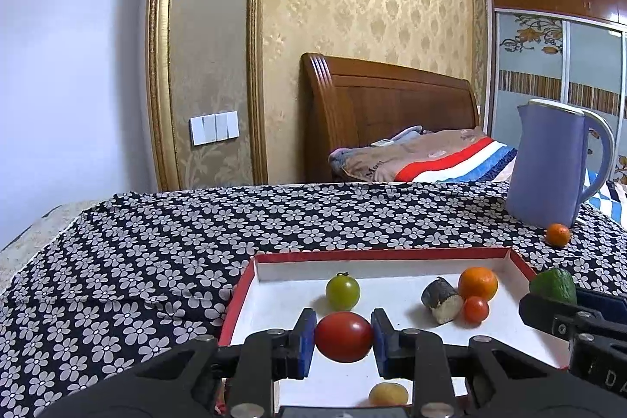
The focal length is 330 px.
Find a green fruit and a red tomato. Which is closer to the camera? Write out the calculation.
Green fruit: at (554, 283), depth ≈ 15.6 cm
Red tomato: at (342, 334), depth ≈ 12.9 cm
Compare the depths: 12.9 < 15.6
Closer to the camera: red tomato
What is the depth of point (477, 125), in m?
2.457
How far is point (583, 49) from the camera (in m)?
2.212
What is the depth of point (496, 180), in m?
1.483
